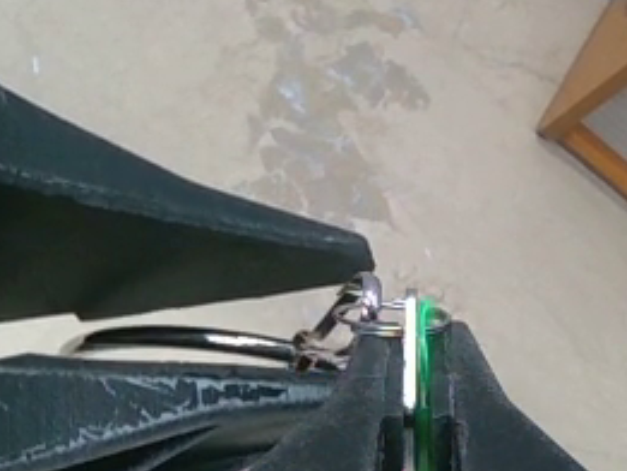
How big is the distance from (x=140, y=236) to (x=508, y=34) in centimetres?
51.2

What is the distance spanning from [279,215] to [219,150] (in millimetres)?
357

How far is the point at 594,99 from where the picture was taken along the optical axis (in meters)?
0.544

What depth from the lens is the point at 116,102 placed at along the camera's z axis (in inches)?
20.31

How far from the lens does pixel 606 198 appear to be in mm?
606

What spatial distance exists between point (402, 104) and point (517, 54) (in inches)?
4.07

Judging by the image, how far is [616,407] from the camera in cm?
55.2

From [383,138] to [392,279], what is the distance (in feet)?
0.292

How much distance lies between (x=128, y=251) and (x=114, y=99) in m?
0.367

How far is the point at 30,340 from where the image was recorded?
17.31 inches

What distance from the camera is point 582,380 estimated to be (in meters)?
0.550

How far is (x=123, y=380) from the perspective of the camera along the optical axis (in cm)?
13.9

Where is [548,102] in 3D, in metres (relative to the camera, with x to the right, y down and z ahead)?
(0.158, -0.089, 0.618)

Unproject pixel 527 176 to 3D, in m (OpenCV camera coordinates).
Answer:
(0.136, -0.037, 0.591)

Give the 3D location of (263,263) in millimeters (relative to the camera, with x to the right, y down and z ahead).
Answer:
(-9, 5, 175)

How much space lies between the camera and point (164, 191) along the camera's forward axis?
15.9cm

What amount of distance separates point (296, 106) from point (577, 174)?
19.3cm

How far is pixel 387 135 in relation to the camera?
566 millimetres
